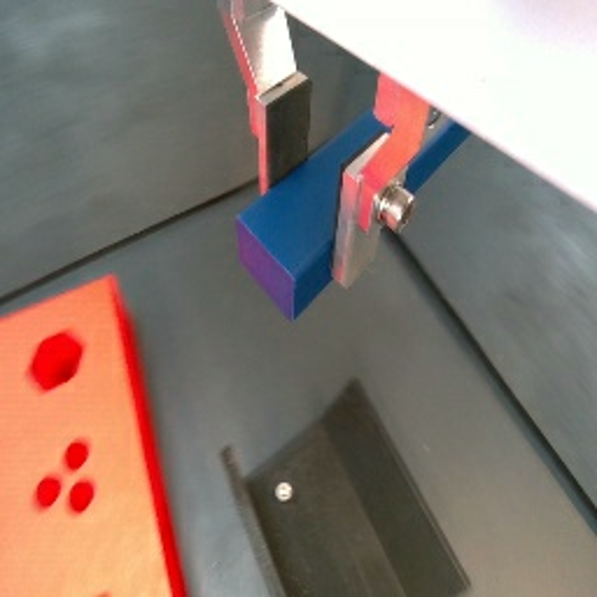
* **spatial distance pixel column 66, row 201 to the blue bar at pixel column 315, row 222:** 29 centimeters
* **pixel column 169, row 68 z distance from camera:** 34 centimeters
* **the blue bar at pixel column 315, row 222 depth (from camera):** 14 centimeters
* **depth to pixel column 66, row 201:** 33 centimeters
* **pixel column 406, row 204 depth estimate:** 11 centimeters
